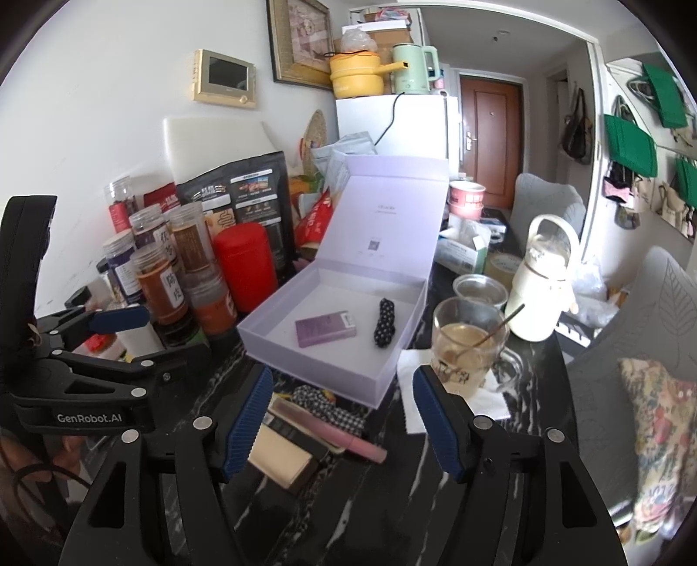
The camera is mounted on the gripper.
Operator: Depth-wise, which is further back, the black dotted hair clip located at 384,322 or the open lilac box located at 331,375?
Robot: the black dotted hair clip
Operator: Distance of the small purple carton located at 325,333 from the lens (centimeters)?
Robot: 40.1 cm
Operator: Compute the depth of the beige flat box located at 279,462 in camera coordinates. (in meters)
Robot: 0.221 m
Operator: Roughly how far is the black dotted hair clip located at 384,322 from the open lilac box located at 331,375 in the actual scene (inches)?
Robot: 4.9 in
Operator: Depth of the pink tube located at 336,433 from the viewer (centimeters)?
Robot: 25.2 cm
